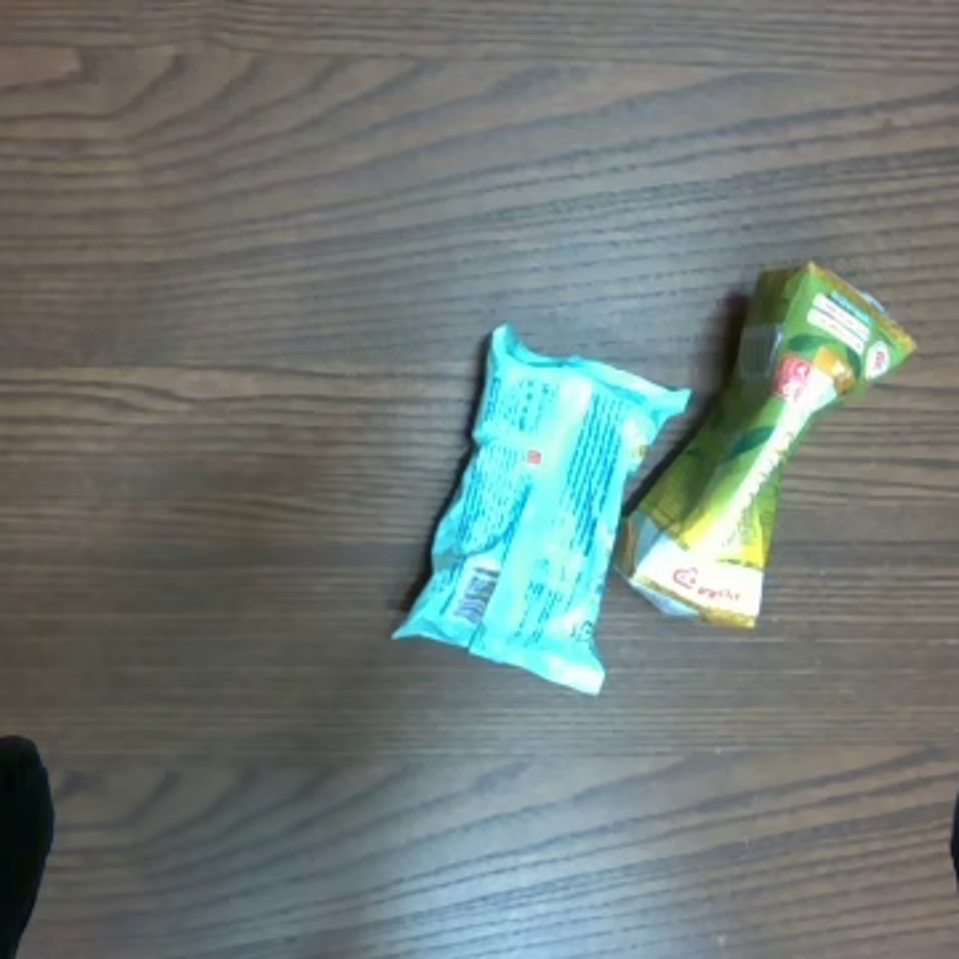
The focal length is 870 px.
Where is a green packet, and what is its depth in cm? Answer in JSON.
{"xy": [824, 344], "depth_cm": 29.4}
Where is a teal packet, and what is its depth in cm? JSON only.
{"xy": [571, 422], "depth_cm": 32.7}
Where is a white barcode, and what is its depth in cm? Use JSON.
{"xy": [480, 576], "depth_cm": 32.9}
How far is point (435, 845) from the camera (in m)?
0.361
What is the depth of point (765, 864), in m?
0.371
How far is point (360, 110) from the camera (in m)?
0.342
